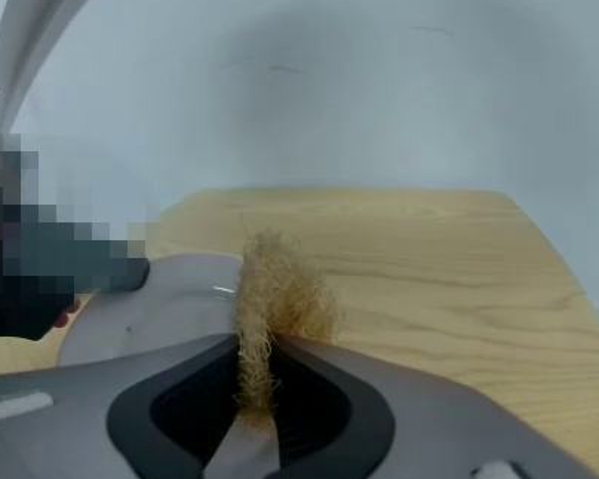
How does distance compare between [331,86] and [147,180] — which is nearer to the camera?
[331,86]

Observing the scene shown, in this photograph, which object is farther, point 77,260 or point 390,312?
point 390,312

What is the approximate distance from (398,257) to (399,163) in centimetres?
18.5

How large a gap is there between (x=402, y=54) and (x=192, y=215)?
0.407m

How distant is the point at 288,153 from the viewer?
0.364 m

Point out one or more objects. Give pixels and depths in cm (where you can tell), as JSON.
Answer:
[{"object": "scrubber", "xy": [279, 291], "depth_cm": 11.3}, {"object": "plate", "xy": [151, 310]}]

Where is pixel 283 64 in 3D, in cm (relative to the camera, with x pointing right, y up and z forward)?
(-1.4, 26.5, 28.6)

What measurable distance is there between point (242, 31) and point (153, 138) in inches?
12.14

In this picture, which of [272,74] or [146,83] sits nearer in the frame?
[272,74]

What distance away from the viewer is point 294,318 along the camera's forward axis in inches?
4.65

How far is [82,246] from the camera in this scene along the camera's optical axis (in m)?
0.078

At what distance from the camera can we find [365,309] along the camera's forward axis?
167 millimetres

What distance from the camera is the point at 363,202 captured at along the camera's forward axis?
1.030 feet

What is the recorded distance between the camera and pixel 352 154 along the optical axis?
0.340 m

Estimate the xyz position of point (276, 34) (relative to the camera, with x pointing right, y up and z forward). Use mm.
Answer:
(-22, 306, 261)

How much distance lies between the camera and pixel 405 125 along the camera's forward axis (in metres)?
0.295

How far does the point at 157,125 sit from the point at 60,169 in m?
0.673

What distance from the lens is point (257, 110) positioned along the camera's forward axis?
336 millimetres
